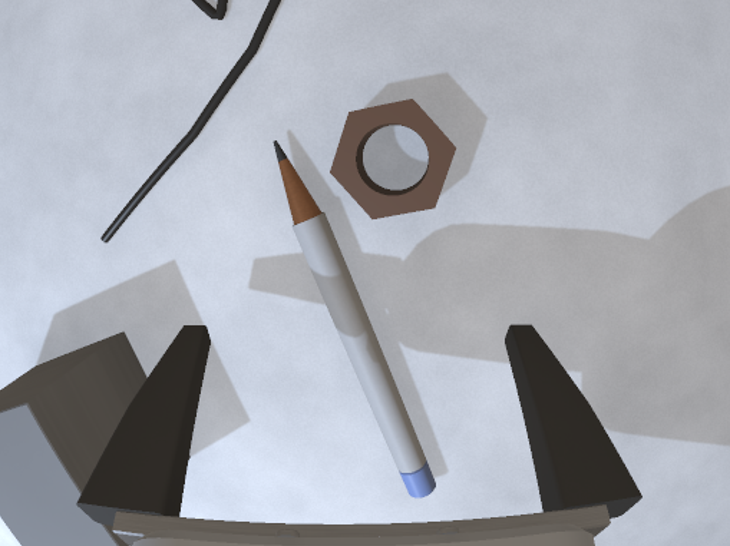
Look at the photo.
### What's the camera's distance to the nut at (352,159)?
a: 141 mm b: 35 mm c: 70 mm
a

### What's the camera's distance to the marker at (354,330)?
a: 161 mm b: 102 mm
a

### What's the camera's distance to the block at (52,444)?
a: 129 mm b: 488 mm c: 66 mm d: 251 mm
a

### What's the camera's distance to the spot at pixel (428,351)?
a: 98 mm b: 172 mm
b

### What's the camera's distance to the spot at pixel (225,121)?
a: 158 mm b: 107 mm c: 73 mm
a

### What's the camera's distance to the spot at pixel (152,39)?
a: 153 mm b: 81 mm c: 290 mm d: 43 mm
a

### How far from the camera would you say the spot at pixel (280,270) is?
a: 262 mm b: 170 mm
b

